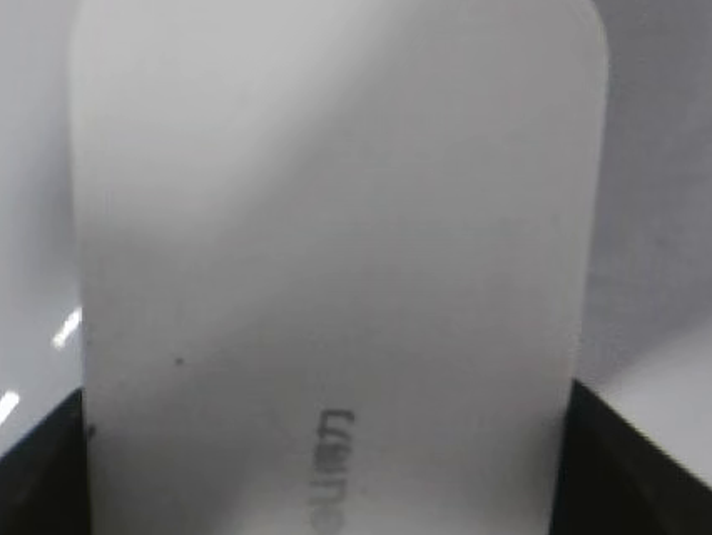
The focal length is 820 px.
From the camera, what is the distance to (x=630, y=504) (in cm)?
8.8

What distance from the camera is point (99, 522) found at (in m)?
0.104

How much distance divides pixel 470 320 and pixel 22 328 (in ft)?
0.325

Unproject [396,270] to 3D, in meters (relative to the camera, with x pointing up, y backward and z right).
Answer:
(0.000, -0.100, 0.005)

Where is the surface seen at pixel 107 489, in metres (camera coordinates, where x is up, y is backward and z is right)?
(-0.028, -0.104, -0.031)

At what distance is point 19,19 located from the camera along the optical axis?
0.459 ft

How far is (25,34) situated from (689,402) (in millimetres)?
145

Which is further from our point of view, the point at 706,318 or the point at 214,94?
the point at 706,318

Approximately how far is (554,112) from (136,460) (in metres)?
0.067

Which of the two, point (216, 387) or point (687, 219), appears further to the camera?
point (687, 219)

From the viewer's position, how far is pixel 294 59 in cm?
9.4

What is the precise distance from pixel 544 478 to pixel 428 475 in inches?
0.61

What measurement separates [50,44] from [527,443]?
0.103 m

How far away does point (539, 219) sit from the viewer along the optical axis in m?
0.101

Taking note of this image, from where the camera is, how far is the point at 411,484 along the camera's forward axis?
0.107m

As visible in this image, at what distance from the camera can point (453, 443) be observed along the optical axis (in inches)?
4.18

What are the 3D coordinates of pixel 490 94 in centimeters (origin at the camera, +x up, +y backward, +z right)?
(2.0, -9.7, 1.6)

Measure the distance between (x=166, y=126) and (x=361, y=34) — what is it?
0.025m

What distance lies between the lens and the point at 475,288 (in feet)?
0.333

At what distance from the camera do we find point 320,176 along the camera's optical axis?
0.318ft

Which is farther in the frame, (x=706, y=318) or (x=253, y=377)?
(x=706, y=318)
